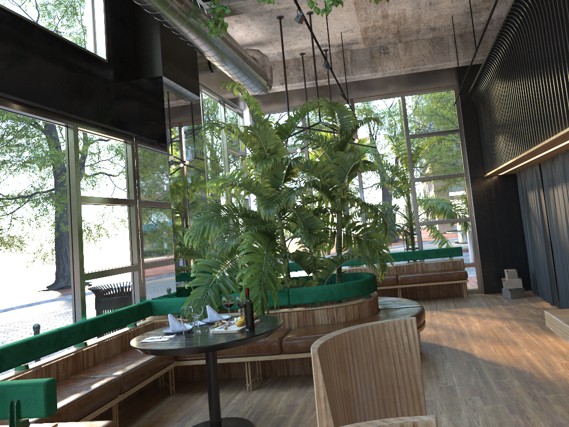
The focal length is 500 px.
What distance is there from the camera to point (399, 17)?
724cm

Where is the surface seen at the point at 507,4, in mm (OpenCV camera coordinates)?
(3298, -3099, 6982)

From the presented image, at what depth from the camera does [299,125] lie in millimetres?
9636

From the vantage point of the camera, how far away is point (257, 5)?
5563mm

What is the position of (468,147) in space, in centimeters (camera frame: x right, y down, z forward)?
(327, -117, 865)

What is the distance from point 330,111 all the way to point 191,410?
11.2 feet

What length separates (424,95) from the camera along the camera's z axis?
9.06 metres

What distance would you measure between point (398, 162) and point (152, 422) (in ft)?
20.9

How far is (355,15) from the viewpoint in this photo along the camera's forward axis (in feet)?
23.2

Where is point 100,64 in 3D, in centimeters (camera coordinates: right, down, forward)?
(-181, -147, 505)

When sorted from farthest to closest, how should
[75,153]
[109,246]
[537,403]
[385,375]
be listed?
[109,246] → [75,153] → [537,403] → [385,375]

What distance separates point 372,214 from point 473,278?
163 inches

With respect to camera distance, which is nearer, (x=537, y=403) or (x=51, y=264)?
(x=537, y=403)

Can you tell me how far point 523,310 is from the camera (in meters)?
6.84

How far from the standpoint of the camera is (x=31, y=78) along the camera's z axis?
4125mm

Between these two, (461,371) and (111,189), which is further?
(111,189)

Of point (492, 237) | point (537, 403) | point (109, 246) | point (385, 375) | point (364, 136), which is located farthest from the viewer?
point (364, 136)

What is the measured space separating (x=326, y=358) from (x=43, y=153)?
3.81 metres

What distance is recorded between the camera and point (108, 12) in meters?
5.25

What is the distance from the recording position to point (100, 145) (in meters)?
5.21

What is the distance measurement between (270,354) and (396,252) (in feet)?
16.4

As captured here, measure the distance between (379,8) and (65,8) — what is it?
4.12 metres

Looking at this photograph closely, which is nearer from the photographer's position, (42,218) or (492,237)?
(42,218)
